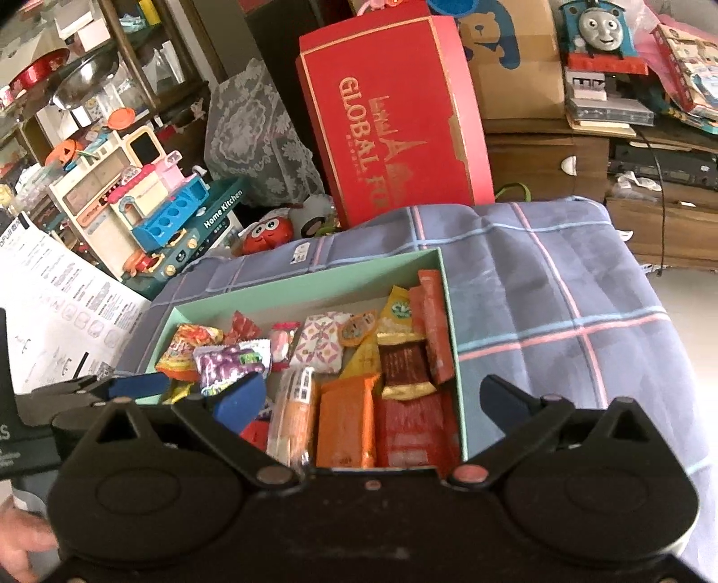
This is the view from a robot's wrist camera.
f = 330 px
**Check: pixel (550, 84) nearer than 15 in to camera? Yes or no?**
No.

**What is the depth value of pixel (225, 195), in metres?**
0.982

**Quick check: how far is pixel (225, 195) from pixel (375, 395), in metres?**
0.942

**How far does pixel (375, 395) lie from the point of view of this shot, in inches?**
11.2

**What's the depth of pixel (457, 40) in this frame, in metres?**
0.477

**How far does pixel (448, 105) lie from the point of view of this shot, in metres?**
0.536

